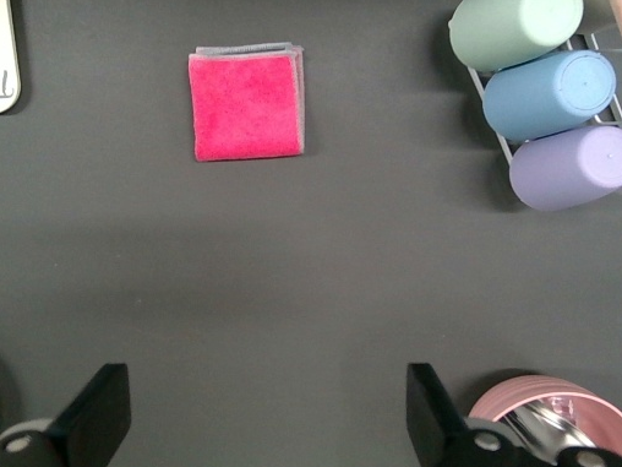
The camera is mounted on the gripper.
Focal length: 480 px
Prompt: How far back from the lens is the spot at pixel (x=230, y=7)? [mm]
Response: Around 497 mm.

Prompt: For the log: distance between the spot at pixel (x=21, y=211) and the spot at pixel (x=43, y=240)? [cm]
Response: I'd say 4.3 cm.

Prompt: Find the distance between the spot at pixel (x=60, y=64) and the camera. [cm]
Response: It's about 50.7 cm away.

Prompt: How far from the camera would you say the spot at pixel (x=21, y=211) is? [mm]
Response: Close to 551 mm.

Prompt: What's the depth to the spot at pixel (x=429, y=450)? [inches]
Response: 5.0 in.

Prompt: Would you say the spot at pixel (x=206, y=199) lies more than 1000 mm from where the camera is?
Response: No

